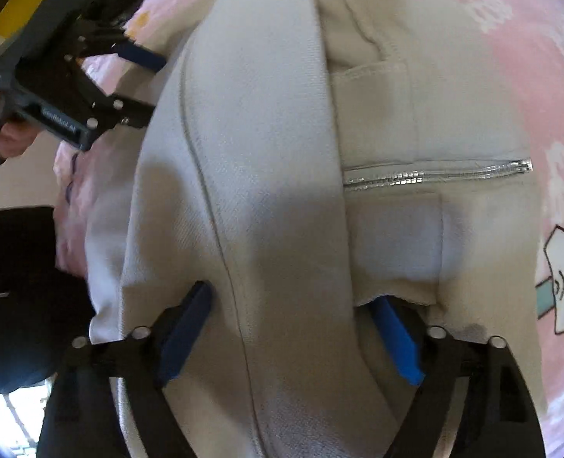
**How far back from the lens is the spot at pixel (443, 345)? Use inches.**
2.5 in.

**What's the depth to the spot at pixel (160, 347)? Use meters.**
0.068 m.

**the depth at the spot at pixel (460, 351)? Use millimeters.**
59 mm.

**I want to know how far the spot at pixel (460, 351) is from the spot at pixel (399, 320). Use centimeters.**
3.0 cm.

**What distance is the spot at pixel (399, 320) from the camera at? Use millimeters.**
82 mm.

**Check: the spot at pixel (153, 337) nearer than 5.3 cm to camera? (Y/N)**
N.

